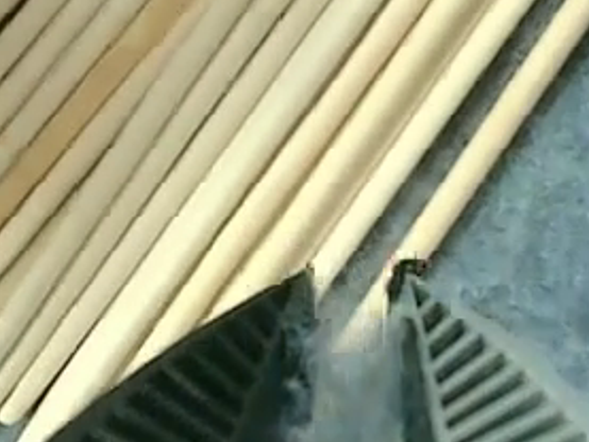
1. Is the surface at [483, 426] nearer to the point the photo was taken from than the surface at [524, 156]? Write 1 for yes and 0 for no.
1
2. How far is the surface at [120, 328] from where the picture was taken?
192 millimeters
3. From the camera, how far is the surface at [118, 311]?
191 millimeters
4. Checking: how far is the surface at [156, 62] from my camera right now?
177 millimeters
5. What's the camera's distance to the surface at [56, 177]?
187 millimeters
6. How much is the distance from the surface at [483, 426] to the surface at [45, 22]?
121 millimeters
